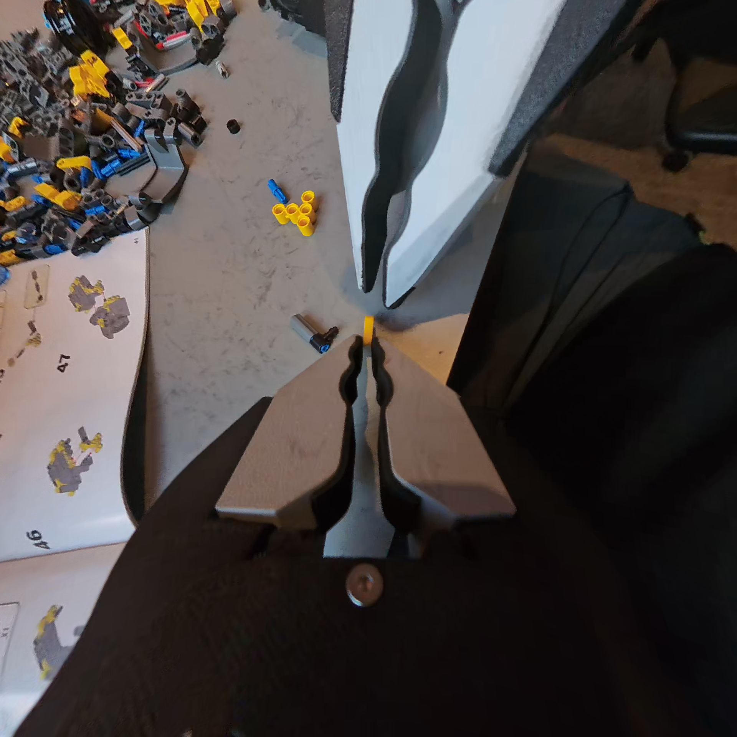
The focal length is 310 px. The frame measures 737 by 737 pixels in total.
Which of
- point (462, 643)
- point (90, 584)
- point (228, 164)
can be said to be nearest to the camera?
point (462, 643)

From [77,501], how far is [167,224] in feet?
0.532

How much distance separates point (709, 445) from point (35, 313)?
0.342 metres

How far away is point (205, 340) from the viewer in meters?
0.172

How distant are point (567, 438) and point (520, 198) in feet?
0.608

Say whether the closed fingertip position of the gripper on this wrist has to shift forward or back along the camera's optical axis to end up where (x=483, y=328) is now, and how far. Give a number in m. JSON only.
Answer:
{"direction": "forward", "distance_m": 0.080}

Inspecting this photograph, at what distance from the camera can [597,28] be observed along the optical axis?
0.225 feet

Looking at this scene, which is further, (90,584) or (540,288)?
(540,288)

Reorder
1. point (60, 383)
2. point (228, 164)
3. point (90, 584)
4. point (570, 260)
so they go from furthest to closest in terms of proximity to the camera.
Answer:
point (570, 260)
point (228, 164)
point (60, 383)
point (90, 584)

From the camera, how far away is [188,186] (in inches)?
7.87

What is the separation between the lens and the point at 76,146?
209 mm

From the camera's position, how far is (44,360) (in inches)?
7.16

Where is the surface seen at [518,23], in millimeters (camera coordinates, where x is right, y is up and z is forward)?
(37, 85, 76)

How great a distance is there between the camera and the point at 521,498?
67 millimetres

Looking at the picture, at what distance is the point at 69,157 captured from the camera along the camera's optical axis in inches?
8.42

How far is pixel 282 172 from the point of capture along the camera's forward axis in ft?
0.623

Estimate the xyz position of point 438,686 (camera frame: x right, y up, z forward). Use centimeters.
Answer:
(0.9, -4.1, 4.0)

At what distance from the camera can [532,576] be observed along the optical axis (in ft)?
0.177

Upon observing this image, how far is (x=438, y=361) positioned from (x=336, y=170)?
0.429 feet

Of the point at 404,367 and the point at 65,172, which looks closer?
the point at 404,367

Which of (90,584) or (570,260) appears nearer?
(90,584)

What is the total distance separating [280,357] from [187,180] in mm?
142

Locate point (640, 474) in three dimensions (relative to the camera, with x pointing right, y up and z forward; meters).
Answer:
(0.104, -0.040, 0.118)

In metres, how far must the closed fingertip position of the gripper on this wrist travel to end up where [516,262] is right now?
0.150

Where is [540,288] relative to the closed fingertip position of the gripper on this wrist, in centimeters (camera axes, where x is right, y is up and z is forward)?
(12.7, 4.4, 7.5)

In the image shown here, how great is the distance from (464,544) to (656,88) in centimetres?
140.2

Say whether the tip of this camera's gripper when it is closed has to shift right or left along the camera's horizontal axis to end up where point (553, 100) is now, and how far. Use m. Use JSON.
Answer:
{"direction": "right", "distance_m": 0.047}
